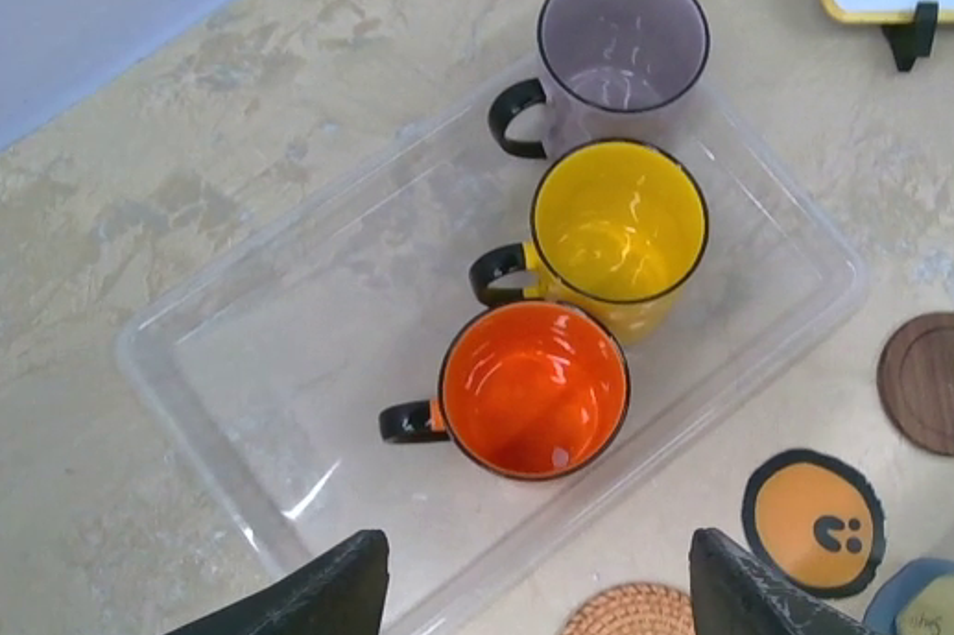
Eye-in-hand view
Prompt: The red-orange mug seen at (534, 383) is the goal: which vertical direction on screen gets the mauve-grey mug seen at (624, 41) there?
Response: down

Prompt: Hey, how would you shift the yellow mug seen at (619, 211) so it ends up where the mauve-grey mug seen at (624, 41) is? Use the camera's left/right, up/down and forward/back. (in mm) Positive means right and down and forward.
Response: 4, -102, 7

Prompt: if the red-orange mug seen at (534, 383) stays where it is, does the gripper have to go left to line up with it?
Response: yes

Prompt: Would a 300 mm advance of the gripper push its fingertips past the spot where they're even with the red-orange mug seen at (534, 383)?
Response: yes

